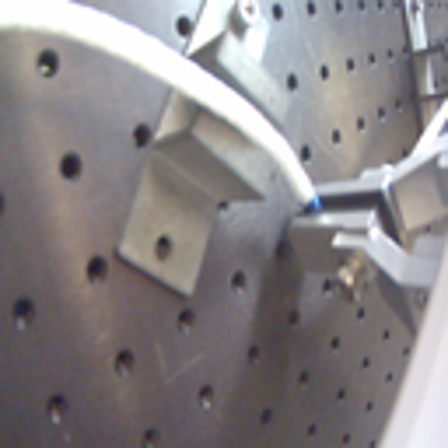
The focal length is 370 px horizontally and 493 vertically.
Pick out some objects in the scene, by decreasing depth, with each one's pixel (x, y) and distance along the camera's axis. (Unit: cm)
metal angle bracket: [425, 78]; 24.1 cm
metal angle bracket: [197, 162]; 10.8 cm

